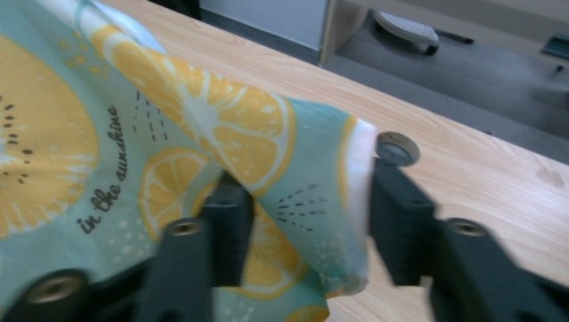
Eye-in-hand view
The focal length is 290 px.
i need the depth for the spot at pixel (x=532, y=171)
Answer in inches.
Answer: 11.7 in
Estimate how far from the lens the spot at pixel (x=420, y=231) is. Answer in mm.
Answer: 71 mm
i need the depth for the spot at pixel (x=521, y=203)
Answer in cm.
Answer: 27.0 cm
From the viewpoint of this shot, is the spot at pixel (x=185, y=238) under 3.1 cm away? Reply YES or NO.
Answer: NO
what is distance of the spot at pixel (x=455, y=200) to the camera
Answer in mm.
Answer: 267 mm
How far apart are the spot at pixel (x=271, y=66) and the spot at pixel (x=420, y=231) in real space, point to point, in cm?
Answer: 35.1 cm
